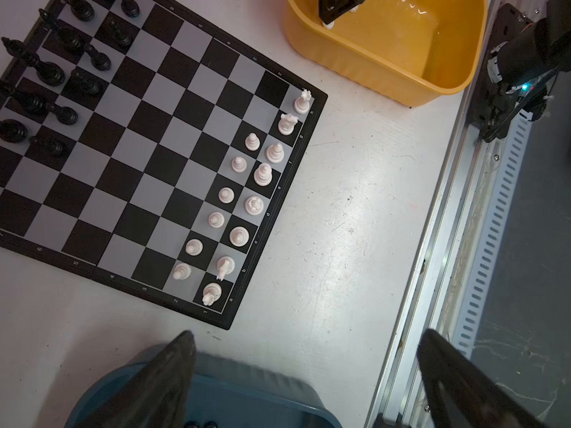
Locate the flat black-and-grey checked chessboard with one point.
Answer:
(128, 148)

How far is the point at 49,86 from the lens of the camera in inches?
9.80

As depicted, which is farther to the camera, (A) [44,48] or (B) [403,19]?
(B) [403,19]

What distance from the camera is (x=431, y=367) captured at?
0.259 feet

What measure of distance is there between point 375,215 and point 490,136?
21.7cm

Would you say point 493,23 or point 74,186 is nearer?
point 74,186

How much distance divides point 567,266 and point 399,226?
1.034 feet

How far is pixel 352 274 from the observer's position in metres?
0.31

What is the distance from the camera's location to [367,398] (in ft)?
1.00

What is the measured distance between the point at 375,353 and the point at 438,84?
0.34 m

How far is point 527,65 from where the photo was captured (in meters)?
0.28

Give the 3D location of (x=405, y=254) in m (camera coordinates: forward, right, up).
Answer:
(0.319, 0.166, -0.051)

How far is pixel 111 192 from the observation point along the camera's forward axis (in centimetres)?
25.4

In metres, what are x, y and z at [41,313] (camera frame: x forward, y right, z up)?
(0.257, -0.238, -0.091)

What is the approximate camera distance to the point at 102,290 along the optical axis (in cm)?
26.5

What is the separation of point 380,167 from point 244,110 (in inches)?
7.38

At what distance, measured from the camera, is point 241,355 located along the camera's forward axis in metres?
0.28

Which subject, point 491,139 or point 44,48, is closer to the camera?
point 44,48
